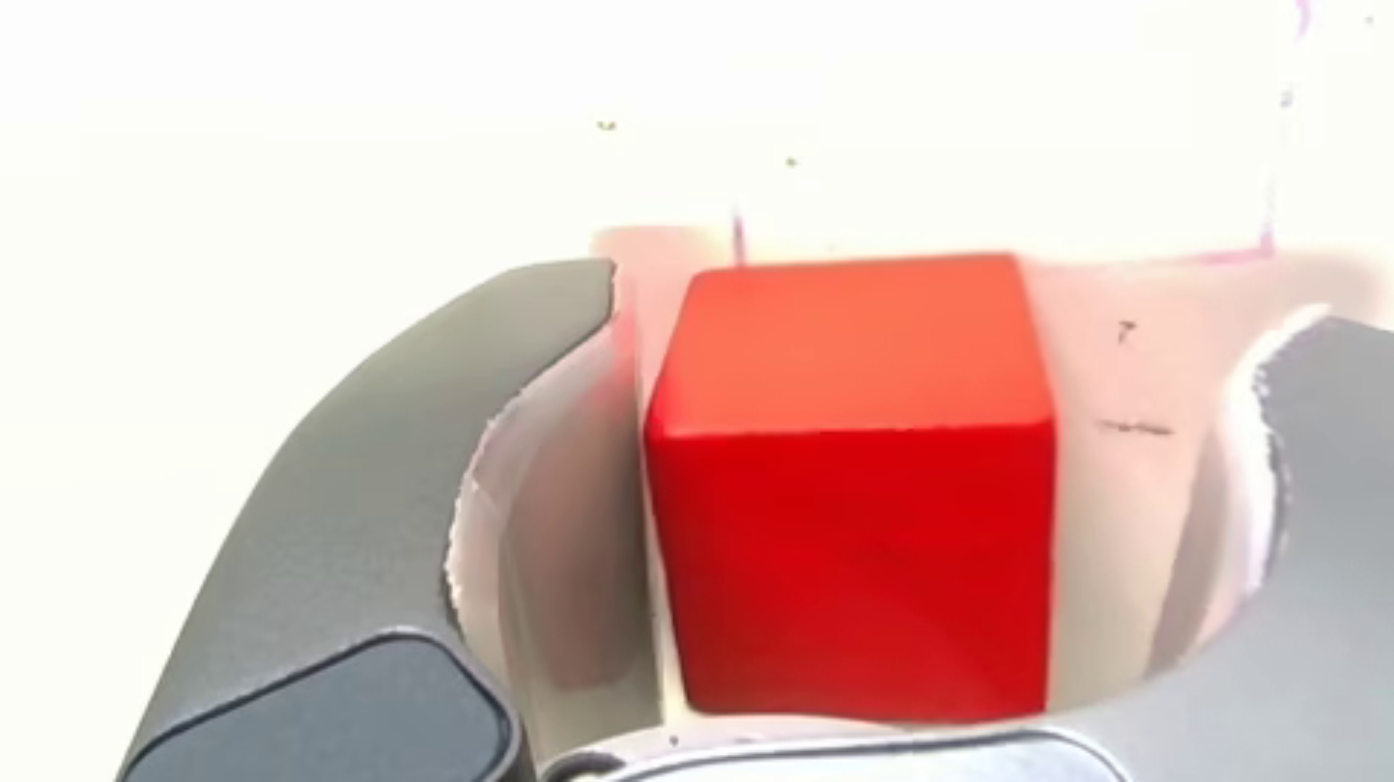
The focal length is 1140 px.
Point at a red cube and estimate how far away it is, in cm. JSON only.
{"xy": [850, 418], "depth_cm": 10.8}
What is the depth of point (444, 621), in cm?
7.4
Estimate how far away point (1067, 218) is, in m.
0.135
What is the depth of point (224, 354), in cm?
17.1
